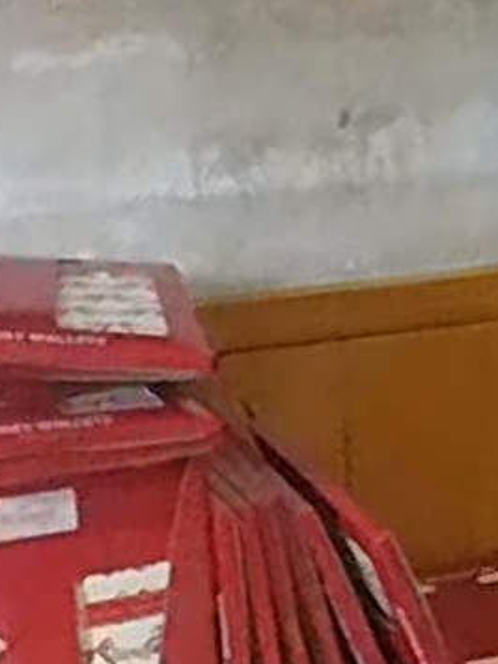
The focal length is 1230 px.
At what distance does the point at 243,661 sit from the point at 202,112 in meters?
0.439

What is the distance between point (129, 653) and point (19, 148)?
0.401 meters

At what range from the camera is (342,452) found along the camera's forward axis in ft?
3.689

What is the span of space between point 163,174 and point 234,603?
37.9 centimetres

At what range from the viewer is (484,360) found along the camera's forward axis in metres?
1.115

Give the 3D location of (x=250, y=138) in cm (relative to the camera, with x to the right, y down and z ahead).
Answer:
(0.1, -15.7, 99.5)

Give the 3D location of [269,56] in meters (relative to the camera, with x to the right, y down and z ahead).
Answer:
(0.016, -0.222, 0.988)

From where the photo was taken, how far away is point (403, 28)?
3.335ft

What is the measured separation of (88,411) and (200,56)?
1.319ft

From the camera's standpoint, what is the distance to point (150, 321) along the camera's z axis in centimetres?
66.8

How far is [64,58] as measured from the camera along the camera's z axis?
922mm

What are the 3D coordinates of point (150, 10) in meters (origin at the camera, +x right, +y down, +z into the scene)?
(-0.076, -0.249, 0.939)

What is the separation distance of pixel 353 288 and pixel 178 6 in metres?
0.275

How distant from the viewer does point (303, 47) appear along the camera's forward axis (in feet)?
3.276

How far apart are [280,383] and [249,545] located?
1.223ft

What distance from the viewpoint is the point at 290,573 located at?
736 mm

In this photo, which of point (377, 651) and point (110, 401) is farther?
point (377, 651)

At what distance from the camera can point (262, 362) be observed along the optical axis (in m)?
1.073

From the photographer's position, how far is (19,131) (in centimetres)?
91.8
